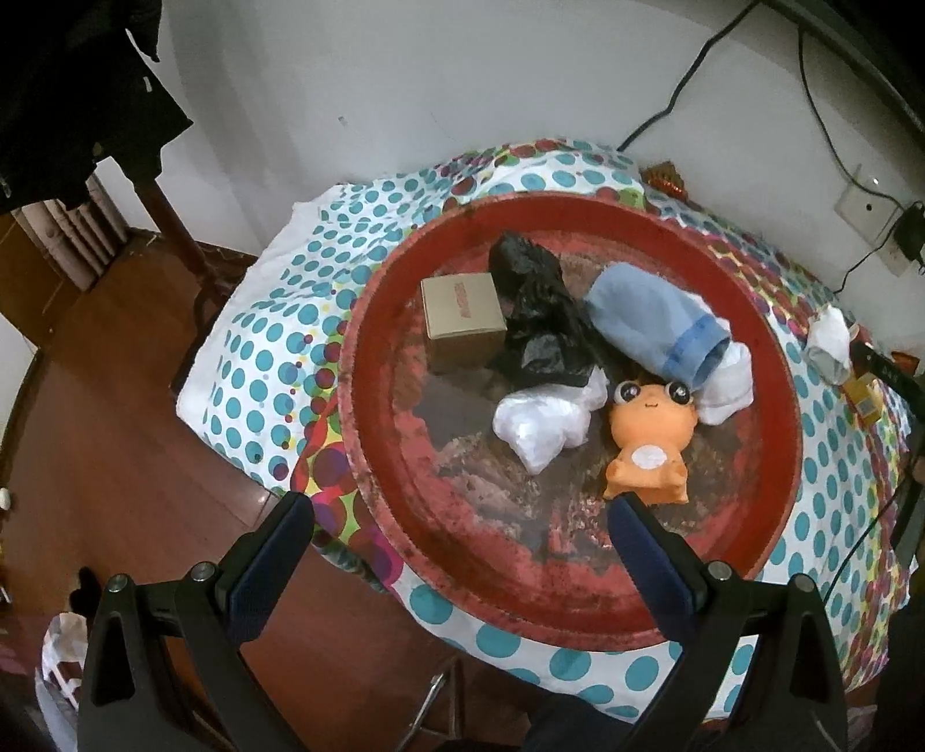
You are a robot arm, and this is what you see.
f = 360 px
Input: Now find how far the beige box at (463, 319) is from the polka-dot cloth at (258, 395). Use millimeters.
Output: 284
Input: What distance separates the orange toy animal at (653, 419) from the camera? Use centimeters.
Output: 17.2
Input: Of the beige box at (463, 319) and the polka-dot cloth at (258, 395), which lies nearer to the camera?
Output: beige box
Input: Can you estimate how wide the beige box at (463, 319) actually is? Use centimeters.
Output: 4.4
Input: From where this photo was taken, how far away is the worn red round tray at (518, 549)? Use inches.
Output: 7.2
